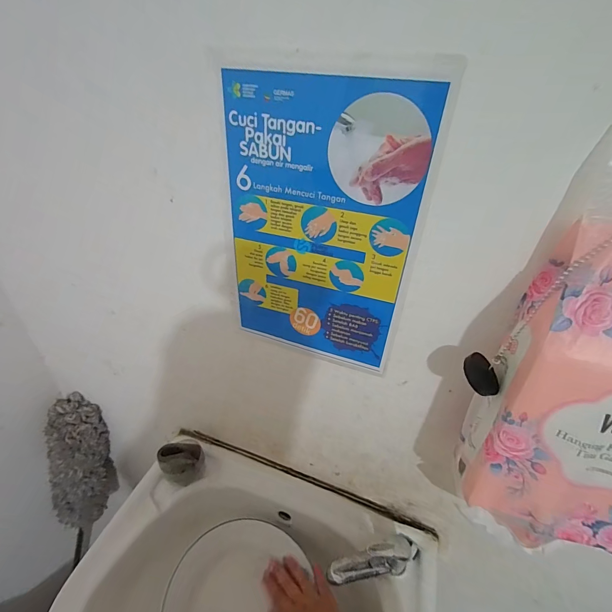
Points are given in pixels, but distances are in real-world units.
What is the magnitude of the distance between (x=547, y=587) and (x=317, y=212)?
1.099 m

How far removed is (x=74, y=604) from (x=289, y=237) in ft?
1.991

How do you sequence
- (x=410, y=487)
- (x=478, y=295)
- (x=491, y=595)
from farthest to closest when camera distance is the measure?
(x=491, y=595)
(x=410, y=487)
(x=478, y=295)

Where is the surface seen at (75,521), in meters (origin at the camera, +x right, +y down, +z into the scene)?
(-0.598, 0.558, 0.847)

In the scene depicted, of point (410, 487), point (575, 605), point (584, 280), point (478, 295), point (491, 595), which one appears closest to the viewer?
point (584, 280)

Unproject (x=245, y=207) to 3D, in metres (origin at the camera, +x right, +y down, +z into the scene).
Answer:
(-0.063, -0.103, 0.344)

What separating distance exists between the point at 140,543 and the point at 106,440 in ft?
1.166

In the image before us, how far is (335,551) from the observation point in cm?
54.6

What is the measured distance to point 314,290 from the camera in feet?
1.216

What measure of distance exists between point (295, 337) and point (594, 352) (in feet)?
0.948

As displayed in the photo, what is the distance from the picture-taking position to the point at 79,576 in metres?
0.489

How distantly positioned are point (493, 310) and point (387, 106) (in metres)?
0.206

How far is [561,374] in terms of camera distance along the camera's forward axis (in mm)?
237

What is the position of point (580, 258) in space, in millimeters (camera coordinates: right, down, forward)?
(198, -34, 235)

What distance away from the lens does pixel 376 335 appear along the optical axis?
0.373 m

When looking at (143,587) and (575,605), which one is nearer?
(143,587)

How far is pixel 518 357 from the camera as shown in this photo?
271mm

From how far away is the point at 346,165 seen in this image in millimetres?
288

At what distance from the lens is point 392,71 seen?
0.805 ft

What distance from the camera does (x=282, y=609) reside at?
0.488 m

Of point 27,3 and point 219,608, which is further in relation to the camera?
point 219,608

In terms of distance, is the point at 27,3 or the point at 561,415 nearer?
the point at 561,415

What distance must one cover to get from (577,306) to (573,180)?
95 mm
